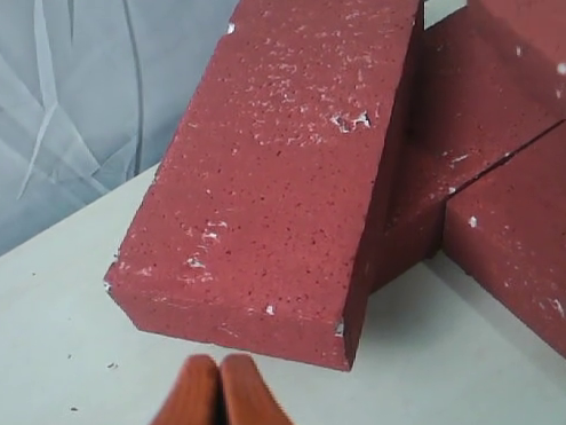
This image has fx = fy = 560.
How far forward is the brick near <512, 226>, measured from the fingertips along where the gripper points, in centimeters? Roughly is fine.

17 cm more.

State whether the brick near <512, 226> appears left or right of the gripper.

Right for the brick near <512, 226>.

